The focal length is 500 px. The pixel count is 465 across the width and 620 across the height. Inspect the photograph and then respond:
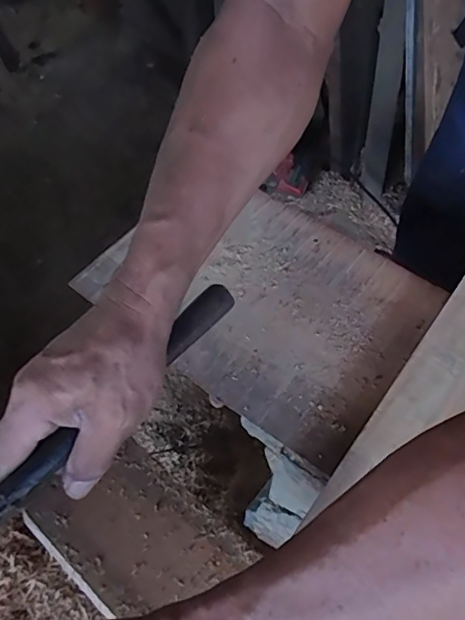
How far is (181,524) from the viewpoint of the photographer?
67.3 cm

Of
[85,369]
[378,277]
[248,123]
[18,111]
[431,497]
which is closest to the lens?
[431,497]

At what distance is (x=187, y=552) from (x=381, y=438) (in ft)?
1.215

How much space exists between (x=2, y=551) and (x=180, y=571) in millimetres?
272

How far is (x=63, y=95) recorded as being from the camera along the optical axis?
163.3cm

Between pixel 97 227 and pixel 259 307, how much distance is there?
878mm

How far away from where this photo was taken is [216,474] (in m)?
0.817

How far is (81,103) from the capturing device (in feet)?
5.257

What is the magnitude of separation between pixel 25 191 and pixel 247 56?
4.139ft

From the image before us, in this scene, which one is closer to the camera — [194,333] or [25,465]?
[25,465]

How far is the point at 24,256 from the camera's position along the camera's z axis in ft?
4.014

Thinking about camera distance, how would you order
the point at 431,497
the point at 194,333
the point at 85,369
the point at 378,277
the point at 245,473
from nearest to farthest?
1. the point at 431,497
2. the point at 85,369
3. the point at 194,333
4. the point at 378,277
5. the point at 245,473

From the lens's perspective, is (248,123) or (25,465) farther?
(248,123)

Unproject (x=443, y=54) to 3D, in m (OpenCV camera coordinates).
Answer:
(0.377, -0.458, 0.890)

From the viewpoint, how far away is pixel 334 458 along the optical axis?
420mm

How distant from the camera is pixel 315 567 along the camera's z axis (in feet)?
0.767

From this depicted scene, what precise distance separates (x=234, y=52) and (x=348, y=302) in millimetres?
275

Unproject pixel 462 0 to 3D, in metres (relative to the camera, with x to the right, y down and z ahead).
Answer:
(0.387, -0.519, 0.834)

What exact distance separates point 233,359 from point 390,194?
0.891m

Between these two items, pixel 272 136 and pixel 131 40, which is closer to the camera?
pixel 272 136

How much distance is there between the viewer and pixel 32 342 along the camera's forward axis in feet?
3.400

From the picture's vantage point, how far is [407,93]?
1.094m

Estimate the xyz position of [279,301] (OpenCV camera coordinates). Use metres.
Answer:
(0.048, -0.009, 0.510)
